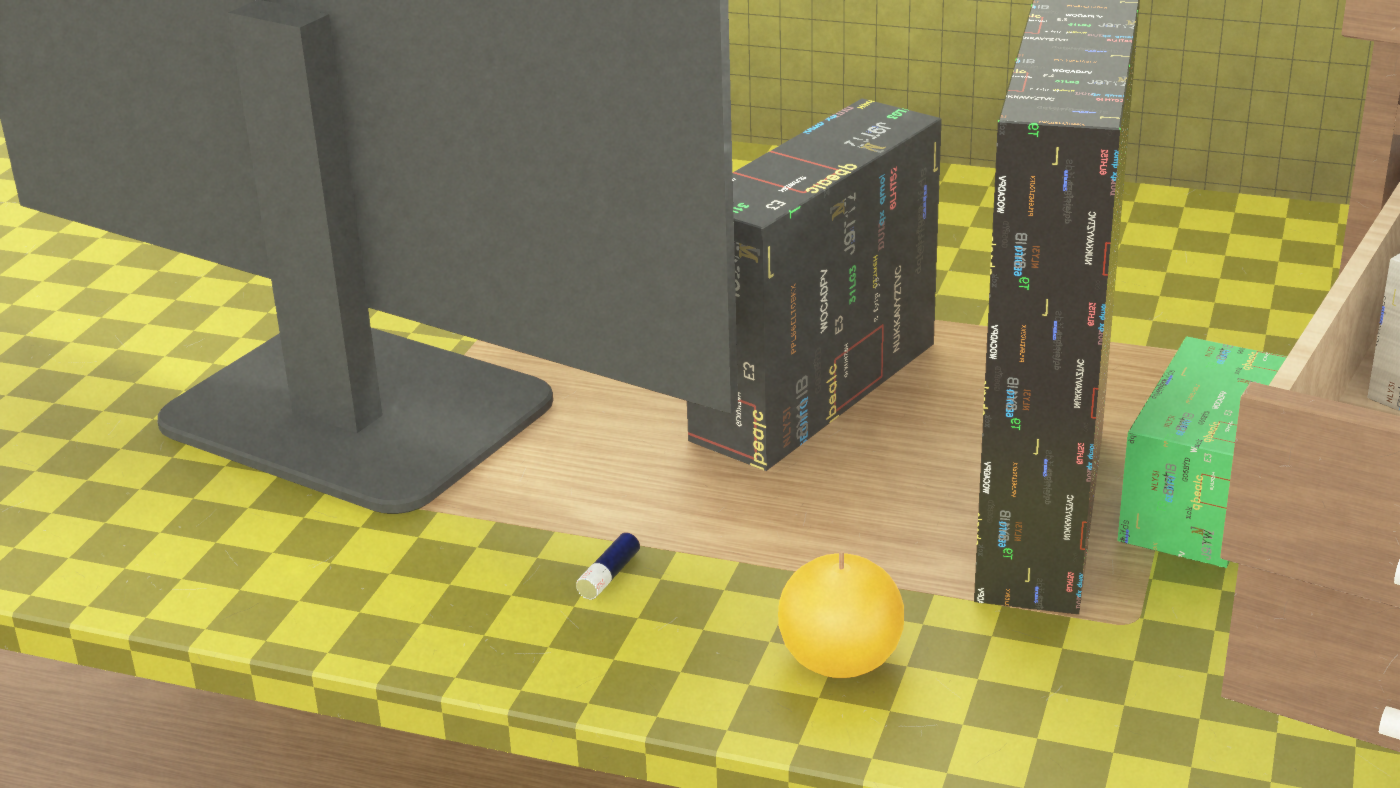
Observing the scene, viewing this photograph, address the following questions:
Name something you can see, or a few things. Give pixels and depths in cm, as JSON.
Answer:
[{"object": "monitor", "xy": [400, 205], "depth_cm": 116.7}]

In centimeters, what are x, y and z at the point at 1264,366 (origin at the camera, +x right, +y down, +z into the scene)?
(33.2, -1.6, 115.1)

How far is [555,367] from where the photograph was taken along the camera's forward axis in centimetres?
132.9

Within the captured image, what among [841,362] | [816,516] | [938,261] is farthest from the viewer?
[938,261]

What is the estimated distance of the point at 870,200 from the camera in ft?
3.977

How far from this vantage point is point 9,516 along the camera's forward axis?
46.95 inches

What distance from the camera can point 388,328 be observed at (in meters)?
1.385

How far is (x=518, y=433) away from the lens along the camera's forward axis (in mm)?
1252

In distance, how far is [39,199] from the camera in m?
1.357

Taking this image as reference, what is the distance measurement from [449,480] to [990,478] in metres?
0.346

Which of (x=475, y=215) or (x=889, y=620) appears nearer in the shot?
(x=889, y=620)

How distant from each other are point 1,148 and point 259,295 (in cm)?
40.2

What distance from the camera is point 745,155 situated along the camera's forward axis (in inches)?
63.99

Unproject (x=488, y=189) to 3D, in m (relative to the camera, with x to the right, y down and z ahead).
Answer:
(-0.121, -0.117, 1.122)

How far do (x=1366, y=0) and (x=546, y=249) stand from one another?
52.0cm

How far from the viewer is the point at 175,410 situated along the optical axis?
4.184 feet

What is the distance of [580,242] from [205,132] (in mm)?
287

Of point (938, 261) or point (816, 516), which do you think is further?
point (938, 261)
